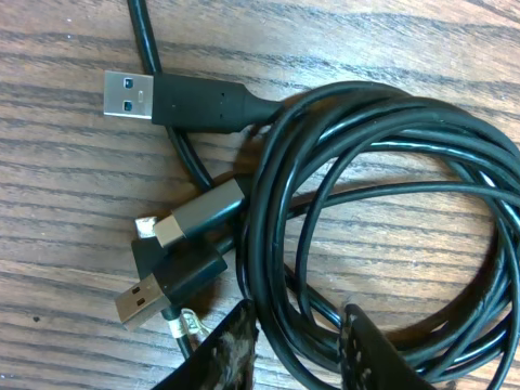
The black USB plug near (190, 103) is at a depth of 10.1 cm.
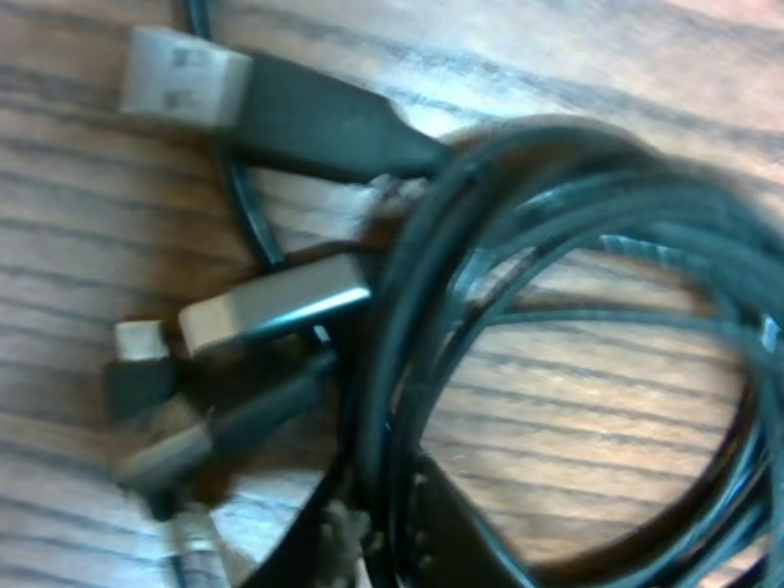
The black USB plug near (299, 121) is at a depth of 8.2 cm.
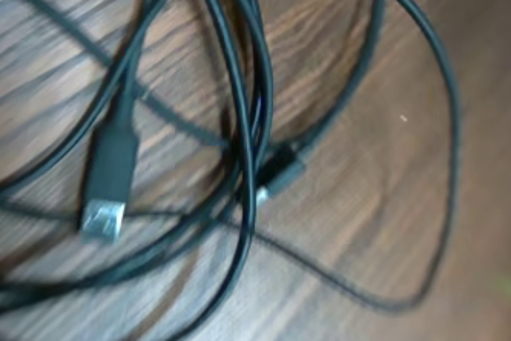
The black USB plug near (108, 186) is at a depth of 16.2 cm.
